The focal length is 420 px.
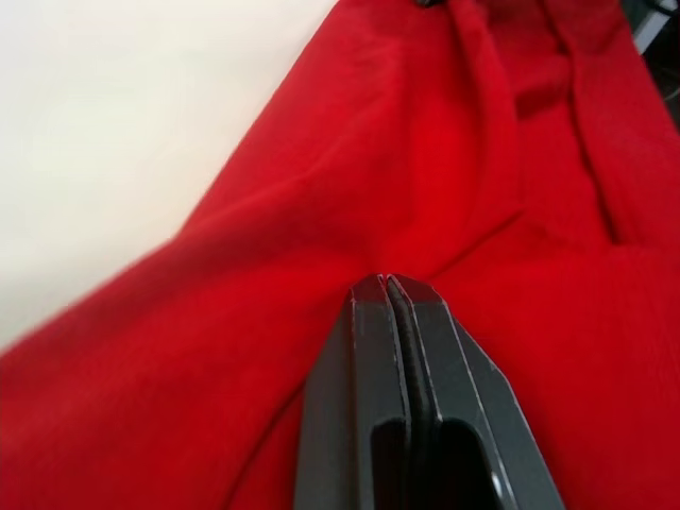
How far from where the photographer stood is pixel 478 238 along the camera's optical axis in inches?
4.19

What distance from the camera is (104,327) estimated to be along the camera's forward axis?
0.255 feet

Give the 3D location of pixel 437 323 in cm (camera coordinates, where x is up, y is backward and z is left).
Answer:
(-1.2, -7.0, -1.6)

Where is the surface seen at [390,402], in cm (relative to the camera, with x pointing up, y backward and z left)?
(-2.1, -5.8, -0.7)

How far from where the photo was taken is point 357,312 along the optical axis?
0.07 metres

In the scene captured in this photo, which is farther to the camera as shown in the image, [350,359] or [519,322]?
[519,322]

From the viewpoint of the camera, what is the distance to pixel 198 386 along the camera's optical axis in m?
0.07

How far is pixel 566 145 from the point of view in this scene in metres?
0.14

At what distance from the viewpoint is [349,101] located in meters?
0.13

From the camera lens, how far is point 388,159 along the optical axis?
114mm

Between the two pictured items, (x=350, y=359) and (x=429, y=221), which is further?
(x=429, y=221)

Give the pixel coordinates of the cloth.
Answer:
(447,159)

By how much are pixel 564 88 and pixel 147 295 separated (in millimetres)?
160

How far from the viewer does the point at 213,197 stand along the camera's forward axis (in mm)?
109

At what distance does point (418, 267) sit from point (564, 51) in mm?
135

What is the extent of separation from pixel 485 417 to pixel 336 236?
0.05 meters

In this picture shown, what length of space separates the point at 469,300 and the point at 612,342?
0.03 meters

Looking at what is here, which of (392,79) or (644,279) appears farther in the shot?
(392,79)
